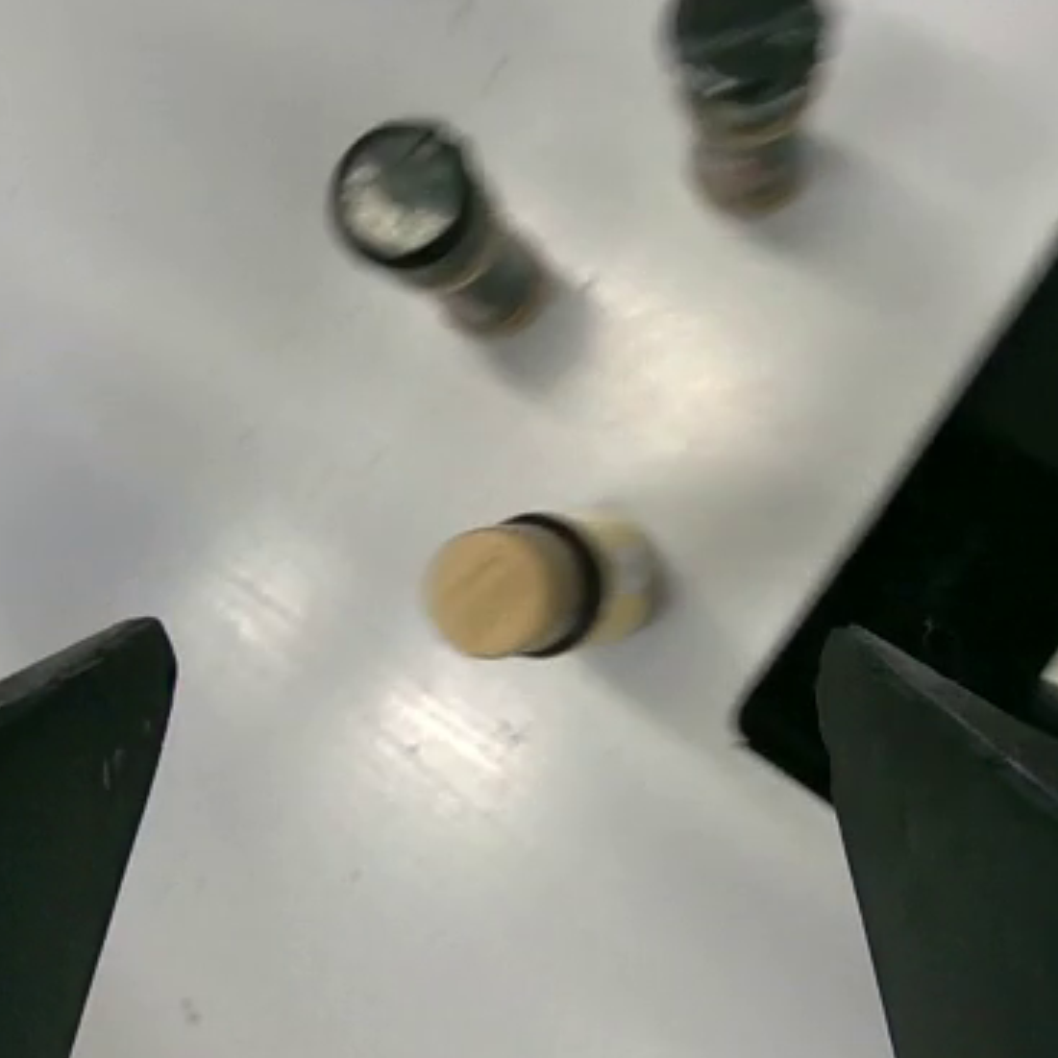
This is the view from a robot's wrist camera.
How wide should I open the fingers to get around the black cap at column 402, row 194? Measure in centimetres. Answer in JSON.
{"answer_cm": 4.0}
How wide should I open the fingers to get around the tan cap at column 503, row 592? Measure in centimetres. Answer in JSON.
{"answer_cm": 3.2}
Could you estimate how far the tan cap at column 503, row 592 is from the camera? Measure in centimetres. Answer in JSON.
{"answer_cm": 23.2}
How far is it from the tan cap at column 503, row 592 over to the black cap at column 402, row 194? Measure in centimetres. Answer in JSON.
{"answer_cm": 11.8}
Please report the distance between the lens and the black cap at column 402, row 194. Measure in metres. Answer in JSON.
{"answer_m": 0.292}
